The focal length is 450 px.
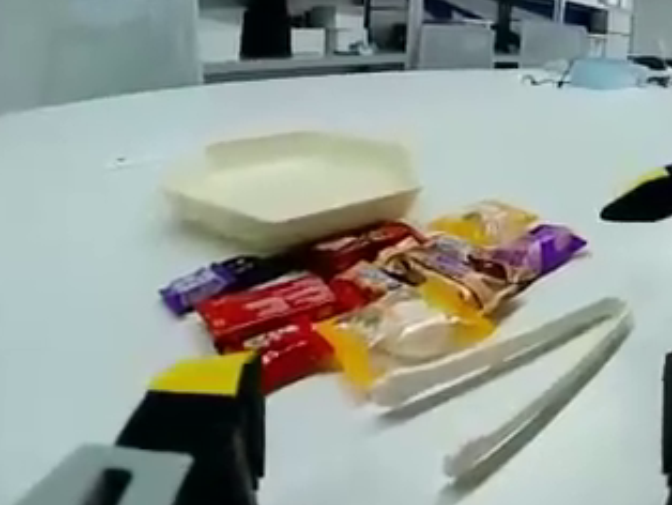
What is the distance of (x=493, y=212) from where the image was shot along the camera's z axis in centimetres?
30.1

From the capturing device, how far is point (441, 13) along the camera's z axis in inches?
112.03

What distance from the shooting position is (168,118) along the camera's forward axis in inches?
27.44

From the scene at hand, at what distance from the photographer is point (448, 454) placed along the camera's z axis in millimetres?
153

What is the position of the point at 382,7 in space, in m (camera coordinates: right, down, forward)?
(0.239, -1.562, 2.598)

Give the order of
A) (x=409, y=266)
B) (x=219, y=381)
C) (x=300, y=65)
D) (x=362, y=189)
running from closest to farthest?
(x=219, y=381) → (x=409, y=266) → (x=362, y=189) → (x=300, y=65)

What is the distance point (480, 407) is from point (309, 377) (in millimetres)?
74

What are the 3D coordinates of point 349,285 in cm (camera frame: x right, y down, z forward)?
(0.7, 1.8, 24.7)

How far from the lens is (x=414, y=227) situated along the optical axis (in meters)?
0.32

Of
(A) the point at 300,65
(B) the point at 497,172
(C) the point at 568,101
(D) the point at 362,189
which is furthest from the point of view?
(A) the point at 300,65

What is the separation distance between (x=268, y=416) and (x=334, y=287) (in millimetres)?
89

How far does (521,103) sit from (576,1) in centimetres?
310.0

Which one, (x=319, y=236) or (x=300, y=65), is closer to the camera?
(x=319, y=236)

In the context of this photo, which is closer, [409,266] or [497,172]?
[409,266]

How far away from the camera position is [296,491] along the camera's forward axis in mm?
144

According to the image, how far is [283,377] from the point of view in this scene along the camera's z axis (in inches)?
7.61

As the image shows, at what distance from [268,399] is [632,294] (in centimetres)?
20.6

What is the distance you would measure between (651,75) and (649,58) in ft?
0.66

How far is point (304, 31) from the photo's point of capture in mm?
2343

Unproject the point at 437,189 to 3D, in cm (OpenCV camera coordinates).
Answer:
(9.0, -5.6, 39.0)

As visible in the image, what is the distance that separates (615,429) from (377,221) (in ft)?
0.66

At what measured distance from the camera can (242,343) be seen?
0.21m

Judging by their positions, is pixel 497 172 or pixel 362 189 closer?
pixel 362 189
